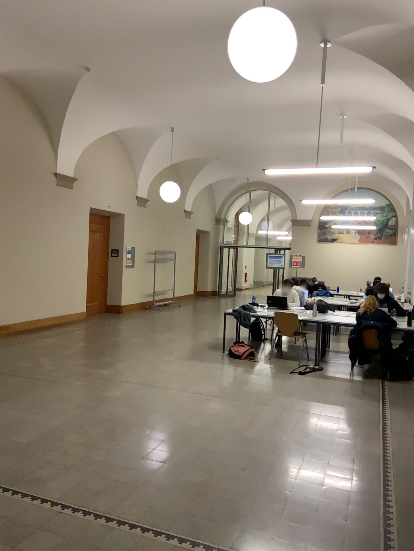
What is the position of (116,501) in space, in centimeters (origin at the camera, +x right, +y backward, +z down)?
(-59, -301, 152)

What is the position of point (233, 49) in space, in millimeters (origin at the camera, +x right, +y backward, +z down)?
(184, -3154, -1516)

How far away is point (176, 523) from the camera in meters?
2.80

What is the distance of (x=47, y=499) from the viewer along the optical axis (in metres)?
2.99

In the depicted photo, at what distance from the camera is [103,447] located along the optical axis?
3807mm

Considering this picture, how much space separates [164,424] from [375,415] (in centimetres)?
224

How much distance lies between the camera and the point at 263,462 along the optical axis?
3.66 meters

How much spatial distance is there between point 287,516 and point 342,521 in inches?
14.0

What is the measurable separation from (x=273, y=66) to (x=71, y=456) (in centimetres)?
331

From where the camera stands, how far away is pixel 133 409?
4746 millimetres

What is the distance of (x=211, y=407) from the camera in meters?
4.93

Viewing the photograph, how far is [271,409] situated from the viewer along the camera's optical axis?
493 cm

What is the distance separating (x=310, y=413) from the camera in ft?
15.9

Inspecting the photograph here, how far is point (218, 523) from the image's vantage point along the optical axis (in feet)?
9.27

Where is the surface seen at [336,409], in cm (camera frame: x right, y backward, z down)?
(141, -498, 152)
